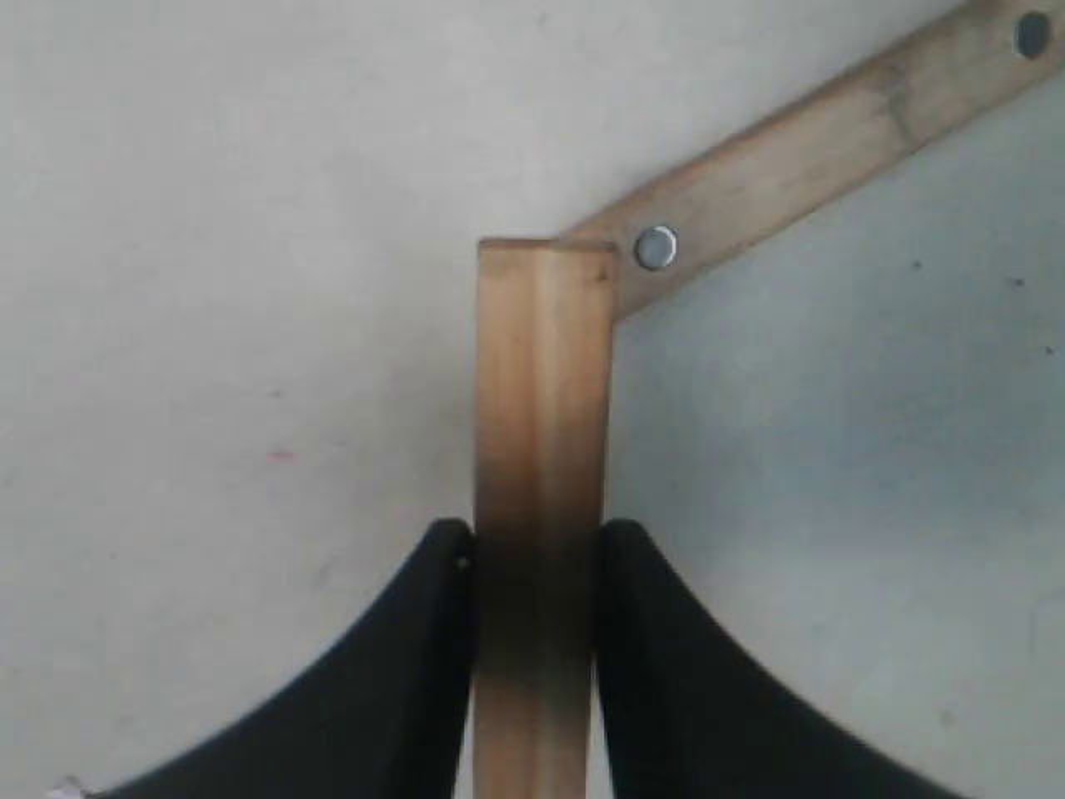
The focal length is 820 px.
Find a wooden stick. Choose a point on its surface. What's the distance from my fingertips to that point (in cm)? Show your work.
Where the fingertips would meet: at (540, 580), depth ≈ 12.0 cm
Wooden stick: at (544, 295), depth ≈ 9.8 cm
Forward = object depth − fingertip depth = 9.8 − 12.0 = -2.2 cm
Right of the fingertips ≈ 0.0 cm
Down from the fingertips ≈ -4.0 cm
Distance = √(forward² + right² + down²) = √((-2.2)² + 0.0² + (-4.0)²) = 4.6 cm
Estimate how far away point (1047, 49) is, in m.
0.144
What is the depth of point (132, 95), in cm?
12.8
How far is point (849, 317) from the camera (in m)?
0.161
